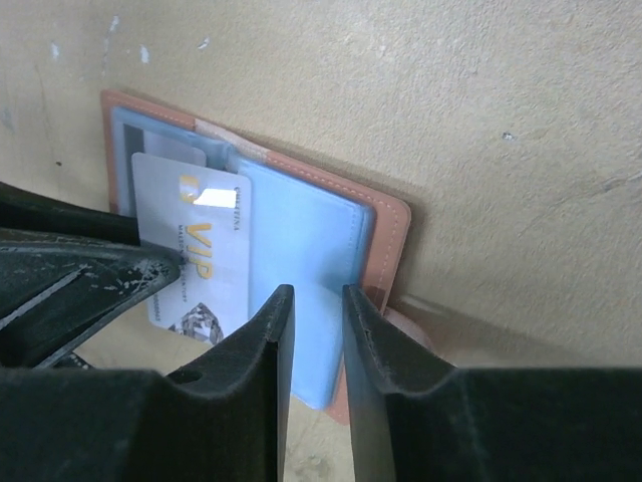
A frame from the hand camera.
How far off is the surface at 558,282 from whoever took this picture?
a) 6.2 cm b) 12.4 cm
b)
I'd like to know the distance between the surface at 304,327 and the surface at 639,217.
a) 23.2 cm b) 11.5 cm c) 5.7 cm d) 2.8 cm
b)
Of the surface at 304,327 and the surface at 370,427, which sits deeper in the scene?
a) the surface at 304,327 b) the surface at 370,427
a)
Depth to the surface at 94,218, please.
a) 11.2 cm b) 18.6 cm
b)
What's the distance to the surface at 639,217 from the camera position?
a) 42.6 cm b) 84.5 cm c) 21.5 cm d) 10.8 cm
d)
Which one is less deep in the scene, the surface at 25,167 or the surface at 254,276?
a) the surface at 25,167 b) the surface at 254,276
b)
